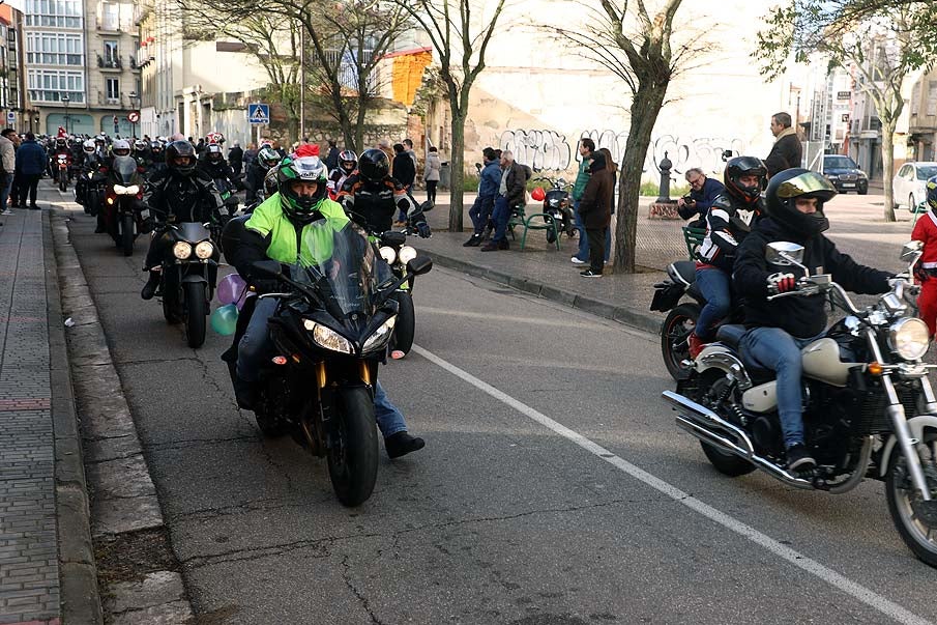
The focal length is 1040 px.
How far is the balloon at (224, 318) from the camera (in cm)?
583.6
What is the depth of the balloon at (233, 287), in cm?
585.9
